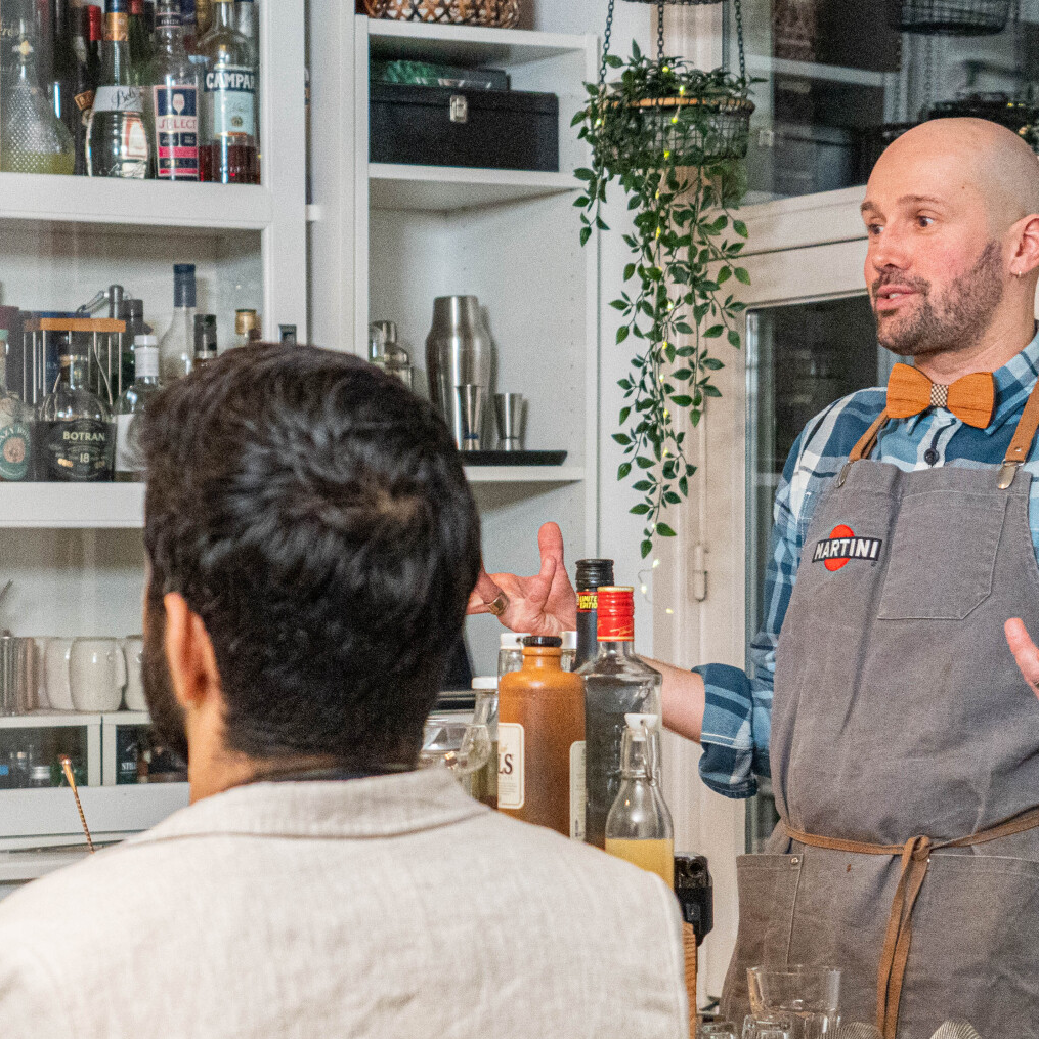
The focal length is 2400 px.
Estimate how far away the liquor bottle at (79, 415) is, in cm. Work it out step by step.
Edges: (73, 331), (72, 481)
True span ≈ 23.7 cm
Span in pixels = √((73 - 72)² + (481 - 331)²) = 150 px
Distance from the camera = focal length × true span / span in pixels = 2400 × 23.7 / 150 = 379.2 cm
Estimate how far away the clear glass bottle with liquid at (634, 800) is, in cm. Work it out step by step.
Edges: (638, 712), (638, 867)
True span ≈ 12.8 cm
Span in pixels = 867 - 712 = 155 px
Distance from the camera = focal length × true span / span in pixels = 2400 × 12.8 / 155 = 198.2 cm
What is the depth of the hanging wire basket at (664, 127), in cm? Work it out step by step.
Edges: (595, 131), (749, 129)
True span ≈ 23.4 cm
Span in pixels = √((749 - 595)² + (131 - 129)²) = 154 px
Distance from the camera = focal length × true span / span in pixels = 2400 × 23.4 / 154 = 364.7 cm
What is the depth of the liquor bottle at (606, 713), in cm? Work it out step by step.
Edges: (596, 590), (606, 825)
True span ≈ 20.1 cm
Span in pixels = √((606 - 596)² + (825 - 590)²) = 235 px
Distance from the camera = focal length × true span / span in pixels = 2400 × 20.1 / 235 = 205.3 cm
